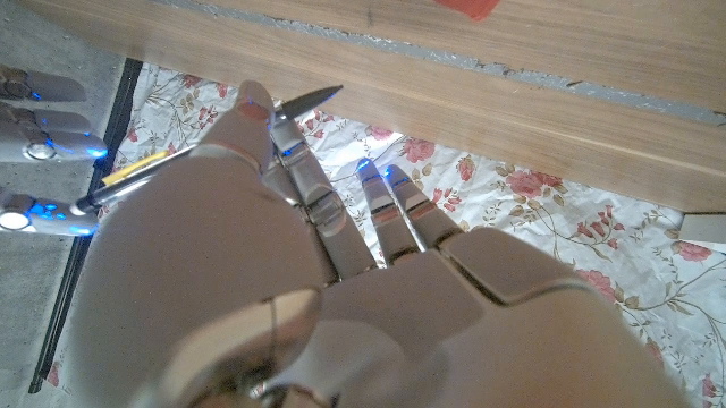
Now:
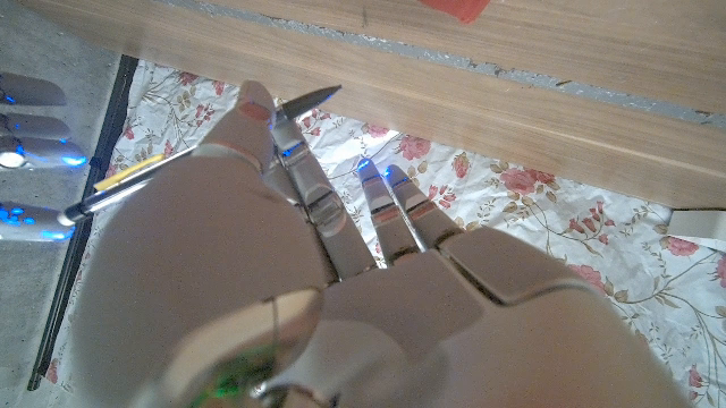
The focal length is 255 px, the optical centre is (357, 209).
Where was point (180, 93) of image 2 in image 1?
[184, 96]
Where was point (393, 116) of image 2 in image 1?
[396, 118]
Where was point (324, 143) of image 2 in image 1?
[328, 145]
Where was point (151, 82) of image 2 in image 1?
[155, 84]
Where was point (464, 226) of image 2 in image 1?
[468, 228]
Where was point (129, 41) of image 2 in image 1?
[134, 44]
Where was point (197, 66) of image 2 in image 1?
[201, 68]
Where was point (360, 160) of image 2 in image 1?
[361, 160]
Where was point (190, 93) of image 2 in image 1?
[193, 96]
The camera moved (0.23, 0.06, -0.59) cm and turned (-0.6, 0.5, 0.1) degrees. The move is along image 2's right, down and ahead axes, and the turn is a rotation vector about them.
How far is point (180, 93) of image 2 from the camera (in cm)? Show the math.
In image 1: (184, 96)
Lens distortion: small, but non-square pixels can throw off triangulation
Estimated depth ≈ 62.3 cm
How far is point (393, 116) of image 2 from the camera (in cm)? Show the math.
In image 1: (396, 118)
Lens distortion: small
Without the rotation = (396, 118) rotated by (0.6, -0.5, -0.1) degrees = (394, 115)
Disparity in x = 394 − 393 = 1 px, too small to triangulate
Estimated depth ≈ 45.4 cm
